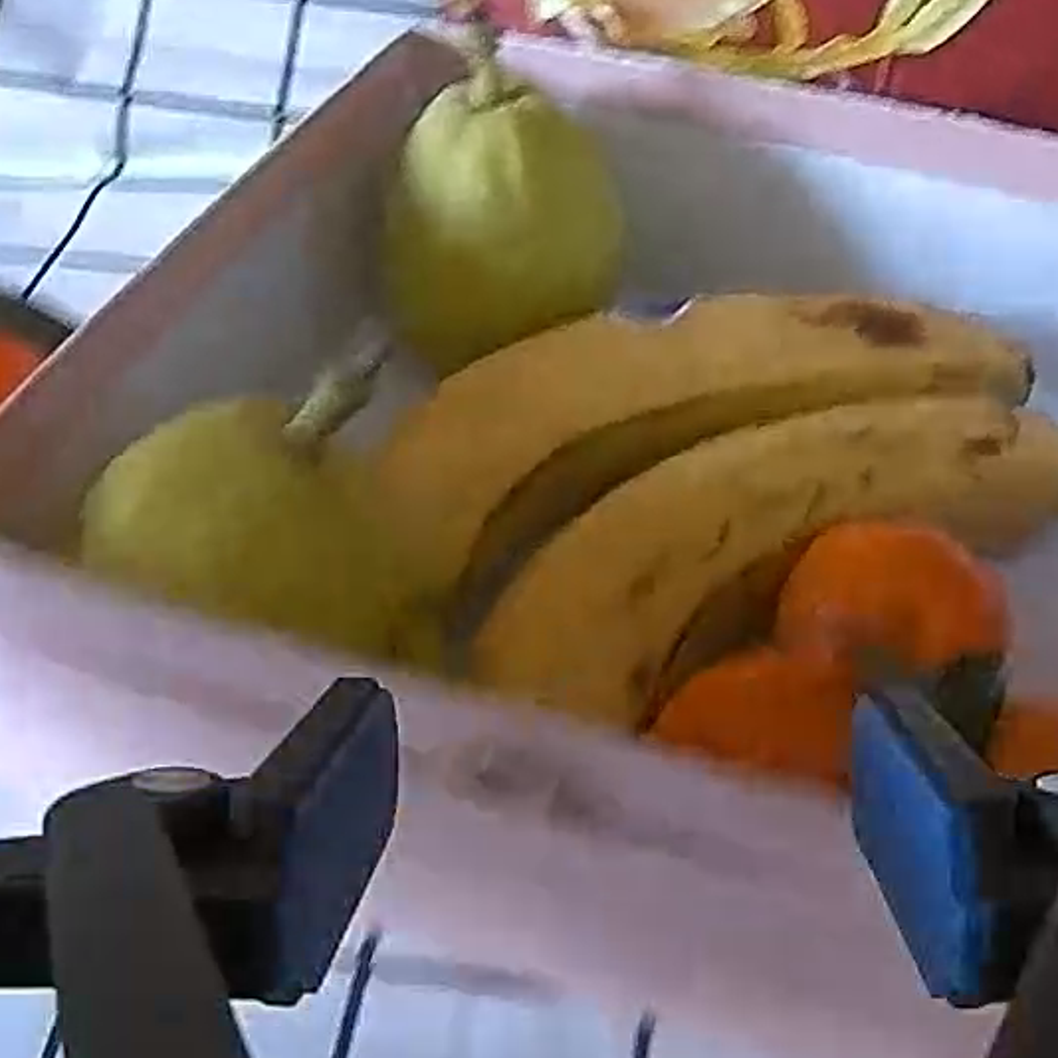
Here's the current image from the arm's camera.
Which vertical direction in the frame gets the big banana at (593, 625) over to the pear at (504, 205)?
up

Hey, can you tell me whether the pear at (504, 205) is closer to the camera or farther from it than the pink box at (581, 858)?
farther

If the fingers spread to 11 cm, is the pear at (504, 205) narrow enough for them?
yes

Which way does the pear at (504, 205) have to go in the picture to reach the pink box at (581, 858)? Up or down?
down

